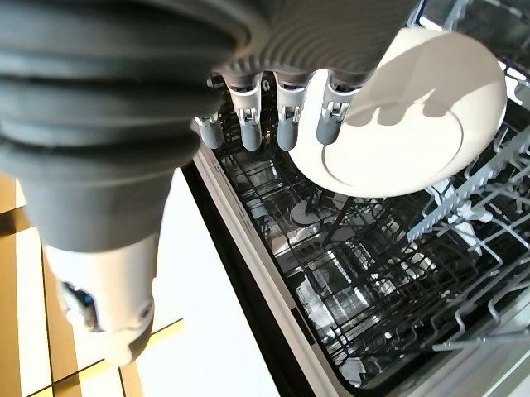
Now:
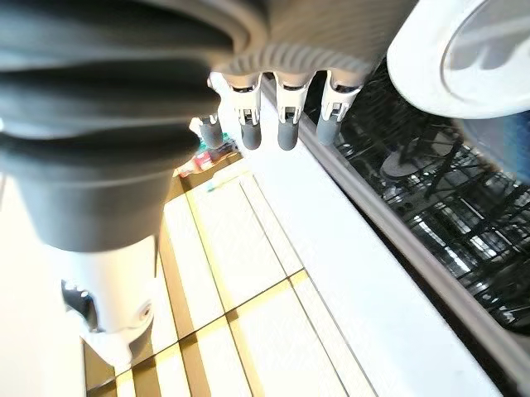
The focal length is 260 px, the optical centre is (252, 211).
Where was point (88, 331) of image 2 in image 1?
on the gripper
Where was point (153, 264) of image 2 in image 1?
on the gripper
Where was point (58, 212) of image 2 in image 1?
on the gripper
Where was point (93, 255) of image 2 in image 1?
on the gripper
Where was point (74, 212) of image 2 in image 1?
on the gripper
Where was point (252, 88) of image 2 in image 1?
on the gripper
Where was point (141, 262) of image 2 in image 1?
on the gripper
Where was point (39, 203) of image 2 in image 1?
on the gripper
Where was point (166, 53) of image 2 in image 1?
on the gripper
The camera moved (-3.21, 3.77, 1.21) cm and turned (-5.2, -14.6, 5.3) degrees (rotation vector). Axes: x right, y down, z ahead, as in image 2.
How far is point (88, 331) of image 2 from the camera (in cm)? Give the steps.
Same point in image 1: it moves with the camera, so can't triangulate
Depth ≈ 7.2 cm
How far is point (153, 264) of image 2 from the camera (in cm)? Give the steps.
Same point in image 1: it moves with the camera, so can't triangulate
Depth ≈ 7.1 cm
